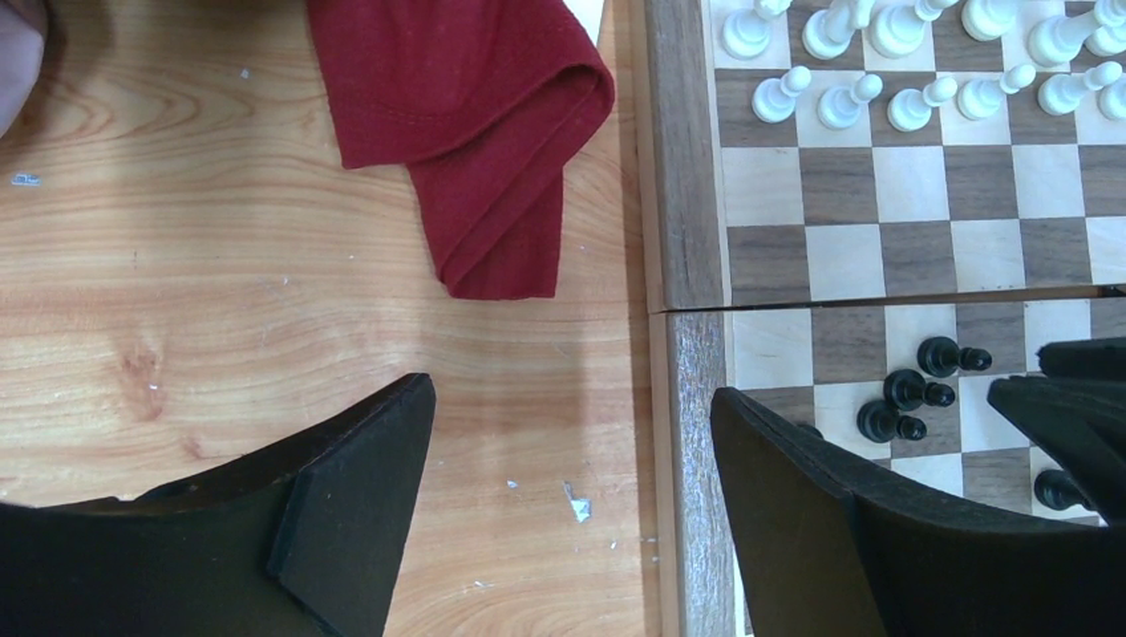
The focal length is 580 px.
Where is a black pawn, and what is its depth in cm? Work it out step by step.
Position in the image: (944, 358)
Endpoints: (916, 357), (991, 357)
Size in the image = 991 - 916 = 75 px
Actual size ≈ 2.9 cm
Distance from the camera = focal length · actual size / size in the image = 580 · 2.9 / 75 = 22.4 cm
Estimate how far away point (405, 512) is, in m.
0.13
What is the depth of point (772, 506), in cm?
10.3
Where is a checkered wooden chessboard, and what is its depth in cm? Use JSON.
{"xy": [874, 211], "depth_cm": 21.7}
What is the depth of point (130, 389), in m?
0.20
